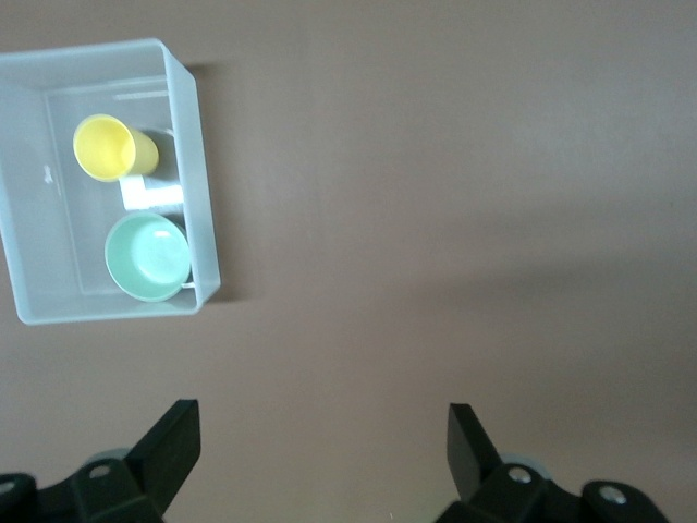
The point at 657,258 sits 0.583m from the camera.
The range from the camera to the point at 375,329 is 0.617m.
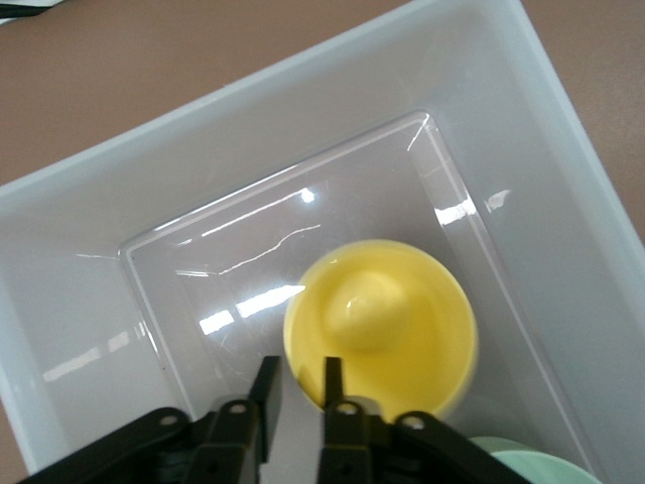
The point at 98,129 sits 0.260m from the camera.
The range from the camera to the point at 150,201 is 0.210m.
